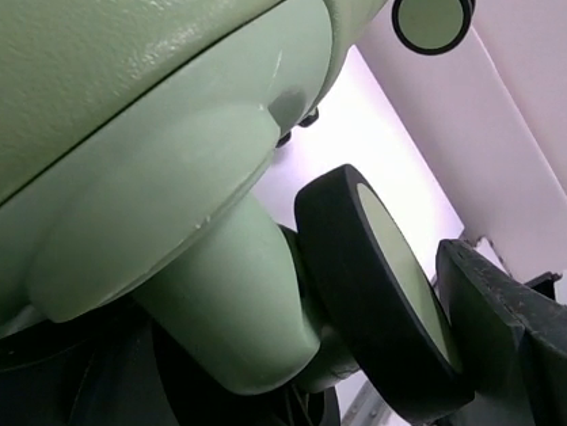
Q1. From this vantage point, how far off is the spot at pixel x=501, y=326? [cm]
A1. approx. 8.5 cm

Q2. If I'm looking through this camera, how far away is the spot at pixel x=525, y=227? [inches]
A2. approx. 29.0 in

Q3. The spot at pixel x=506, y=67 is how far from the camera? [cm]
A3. approx. 68.1 cm

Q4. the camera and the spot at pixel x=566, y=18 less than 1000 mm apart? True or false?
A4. true

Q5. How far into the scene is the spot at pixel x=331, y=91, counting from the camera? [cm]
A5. approx. 62.5 cm

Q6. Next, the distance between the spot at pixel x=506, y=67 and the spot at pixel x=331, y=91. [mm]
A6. approx. 256 mm

